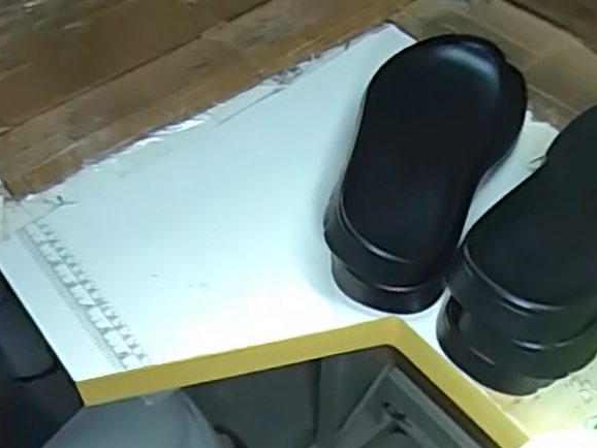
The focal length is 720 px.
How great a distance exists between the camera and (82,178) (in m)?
0.590

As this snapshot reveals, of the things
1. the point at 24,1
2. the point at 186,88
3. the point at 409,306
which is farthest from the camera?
the point at 186,88

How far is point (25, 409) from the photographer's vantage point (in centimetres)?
115.3

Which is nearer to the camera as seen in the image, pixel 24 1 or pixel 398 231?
pixel 398 231

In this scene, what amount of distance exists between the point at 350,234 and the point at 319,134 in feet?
0.479

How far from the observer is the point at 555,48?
2.232ft

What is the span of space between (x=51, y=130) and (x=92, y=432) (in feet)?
0.891

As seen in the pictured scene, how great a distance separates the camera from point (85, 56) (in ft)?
2.061

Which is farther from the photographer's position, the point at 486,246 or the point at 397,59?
the point at 397,59

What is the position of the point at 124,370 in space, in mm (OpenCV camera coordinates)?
(-118, 100, 487)

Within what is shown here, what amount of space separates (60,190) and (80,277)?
0.086m

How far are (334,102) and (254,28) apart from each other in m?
0.137

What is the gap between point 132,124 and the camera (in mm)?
627

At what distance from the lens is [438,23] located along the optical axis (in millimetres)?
719

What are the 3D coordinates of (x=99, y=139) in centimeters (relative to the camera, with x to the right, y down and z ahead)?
(-17.2, -7.3, 61.7)

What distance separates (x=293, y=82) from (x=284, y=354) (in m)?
0.269

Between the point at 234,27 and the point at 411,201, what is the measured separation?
0.925ft

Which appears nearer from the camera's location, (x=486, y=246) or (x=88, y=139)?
(x=486, y=246)

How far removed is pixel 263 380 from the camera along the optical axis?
1.088 meters

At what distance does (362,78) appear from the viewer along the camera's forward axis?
631mm

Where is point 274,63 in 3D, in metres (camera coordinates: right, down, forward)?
(-0.023, -0.152, 0.682)

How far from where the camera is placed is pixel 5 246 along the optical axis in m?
0.554

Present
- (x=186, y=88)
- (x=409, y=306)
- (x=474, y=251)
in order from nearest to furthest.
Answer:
(x=474, y=251) < (x=409, y=306) < (x=186, y=88)
